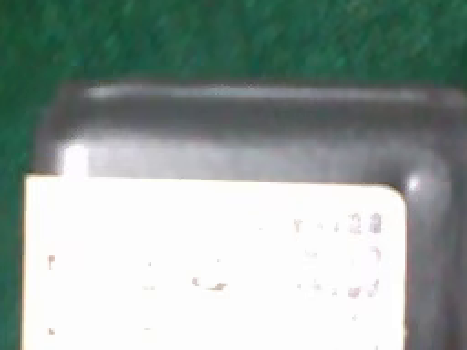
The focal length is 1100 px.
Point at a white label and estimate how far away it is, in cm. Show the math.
Pixel: (207, 316)
Edges: (24, 335), (402, 343)
Size in pixels = sqrt((402 - 24)^2 + (343 - 335)^2) = 378 px
True size: about 3.1 cm
Distance = focal length * true size / size in pixels = 1100 * 3.1 / 378 = 9.0 cm
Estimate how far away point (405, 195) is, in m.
0.091
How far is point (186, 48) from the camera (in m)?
0.308
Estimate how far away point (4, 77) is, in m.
0.307
